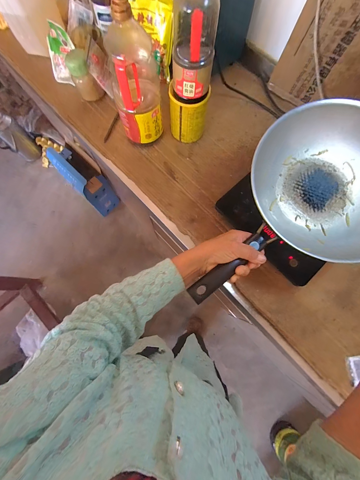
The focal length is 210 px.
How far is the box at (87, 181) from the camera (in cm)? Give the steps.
Endpoints: (50, 147), (114, 208)
Physical size ≈ 52.2 cm
Size in pixels = √((114 − 50)² + (208 − 147)²) = 88 px
Distance from the camera = focal length × physical size / size in pixels = 210 × 52.2 / 88 = 124.6 cm
